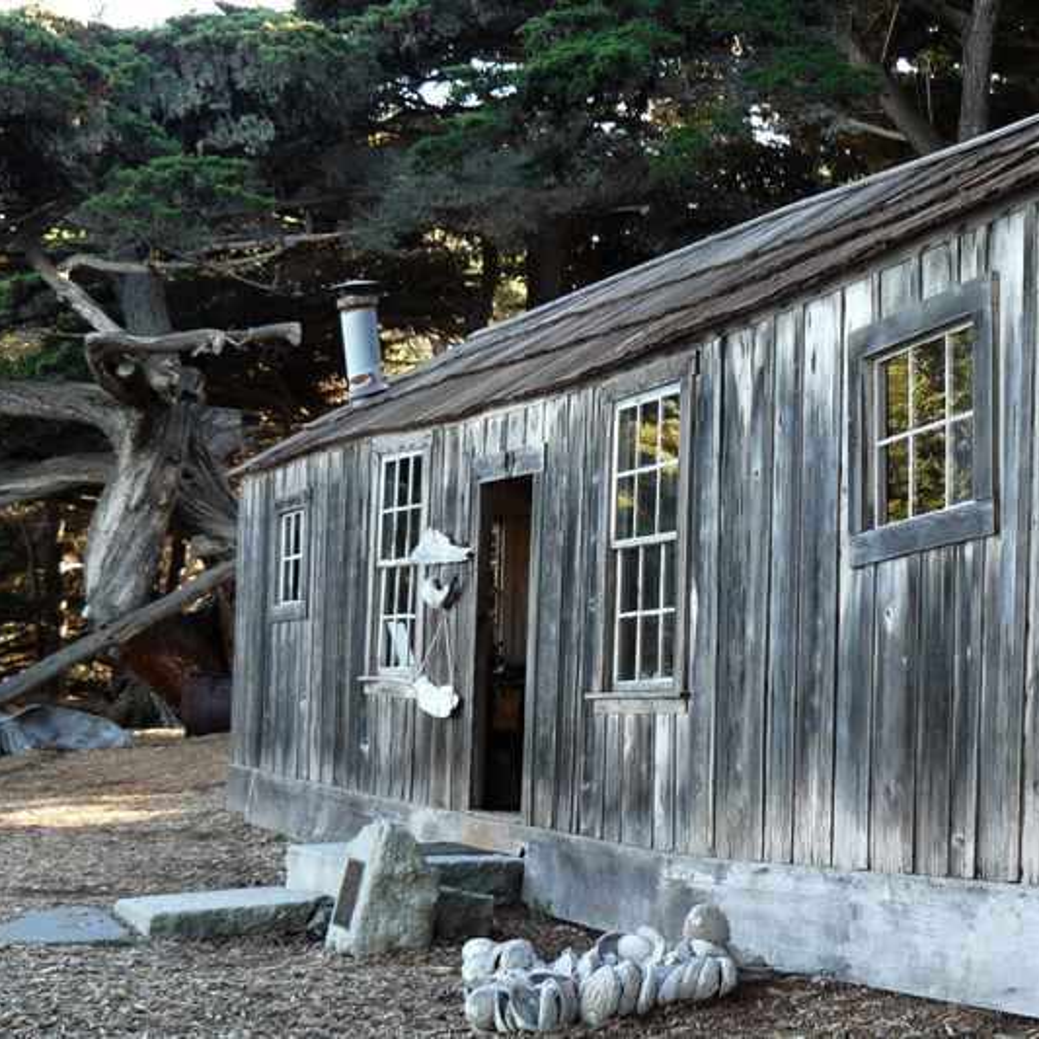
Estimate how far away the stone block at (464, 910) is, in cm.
968.0
